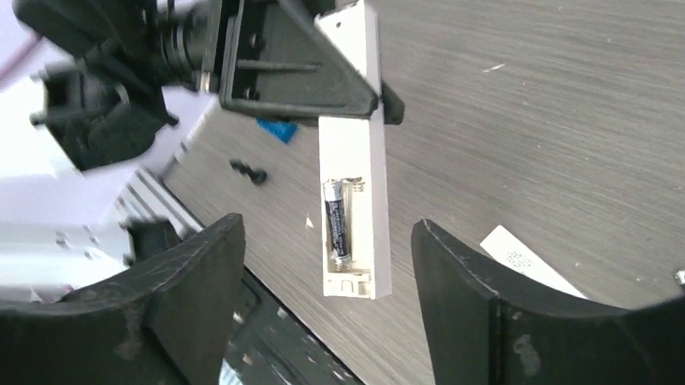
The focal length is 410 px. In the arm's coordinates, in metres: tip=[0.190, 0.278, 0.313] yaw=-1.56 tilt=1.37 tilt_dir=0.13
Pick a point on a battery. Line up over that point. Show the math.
Battery: pixel (334, 185)
Spot straight below the gripper: (497, 319)
Offset right in the picture ≈ -0.021 m
Offset up in the picture ≈ 0.038 m
Picture right, in the arm's axes = (cos(yaw), sin(yaw)) = (cos(-1.56), sin(-1.56)) = (0.011, -1.000)
Picture up, in the arm's axes = (-sin(yaw), cos(yaw)) = (1.000, 0.011)
Move = offset right × picture right + offset up × picture up = -0.021 × (0.011, -1.000) + 0.038 × (1.000, 0.011) = (0.038, 0.021) m
Target = tip + move = (0.190, 0.278) + (0.038, 0.021) = (0.228, 0.299) m
Length of the move = √(0.038² + 0.021²) = 0.043 m
Lined up before the move (within 0.02 m)? 0.043 ≥ 0.02, so no
